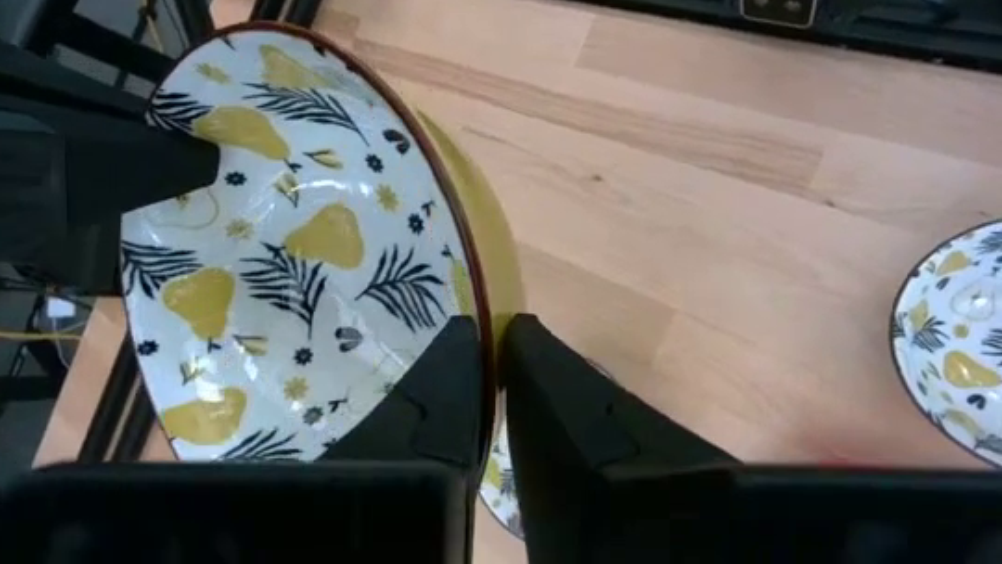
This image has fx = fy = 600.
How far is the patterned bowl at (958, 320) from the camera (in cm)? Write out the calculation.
True size ~ 9.7 cm
Edge pixels: (958, 236), (958, 442)
Apparent size = 442 - 236 = 206 px
Distance from the camera = focal length * true size / apparent size = 600 * 9.7 / 206 = 28.3 cm
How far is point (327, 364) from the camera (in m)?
0.17
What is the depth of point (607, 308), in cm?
42.2
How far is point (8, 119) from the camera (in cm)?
12.9
